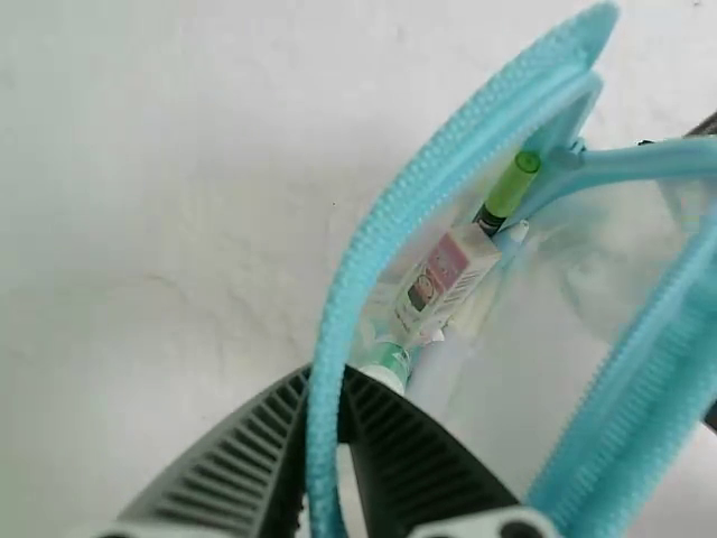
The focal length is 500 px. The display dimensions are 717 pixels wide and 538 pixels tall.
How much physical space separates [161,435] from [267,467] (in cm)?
22.2

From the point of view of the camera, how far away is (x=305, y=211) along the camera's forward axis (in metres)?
0.297

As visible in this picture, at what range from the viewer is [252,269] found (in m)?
0.294

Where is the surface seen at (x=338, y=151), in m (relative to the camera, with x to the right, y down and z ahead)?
(-0.013, -0.071, 0.300)

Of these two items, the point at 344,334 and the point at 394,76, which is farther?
the point at 394,76

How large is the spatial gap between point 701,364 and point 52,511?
1.058 feet

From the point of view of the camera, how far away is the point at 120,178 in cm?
30.3

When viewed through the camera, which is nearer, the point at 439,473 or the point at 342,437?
the point at 439,473

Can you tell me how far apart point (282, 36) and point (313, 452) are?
0.273m

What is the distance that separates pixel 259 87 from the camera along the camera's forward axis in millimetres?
306

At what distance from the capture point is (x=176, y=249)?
0.297 metres

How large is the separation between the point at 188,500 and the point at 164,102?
27.9 centimetres

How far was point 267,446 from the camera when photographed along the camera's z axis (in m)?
0.098

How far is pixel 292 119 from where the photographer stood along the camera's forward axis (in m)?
0.303

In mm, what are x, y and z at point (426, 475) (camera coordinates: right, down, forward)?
(12, 37, 92)

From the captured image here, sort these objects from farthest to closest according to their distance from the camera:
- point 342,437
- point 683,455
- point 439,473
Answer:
point 683,455, point 342,437, point 439,473

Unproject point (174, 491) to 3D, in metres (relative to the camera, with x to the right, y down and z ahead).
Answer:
(-0.031, 0.036, 0.084)

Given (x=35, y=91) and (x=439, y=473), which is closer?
(x=439, y=473)

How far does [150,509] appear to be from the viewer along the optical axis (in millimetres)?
80

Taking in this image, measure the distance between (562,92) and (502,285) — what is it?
0.198 m

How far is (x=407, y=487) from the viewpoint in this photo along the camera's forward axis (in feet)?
0.294

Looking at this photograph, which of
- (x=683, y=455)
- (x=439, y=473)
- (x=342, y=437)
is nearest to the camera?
(x=439, y=473)

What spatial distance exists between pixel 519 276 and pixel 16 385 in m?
0.296
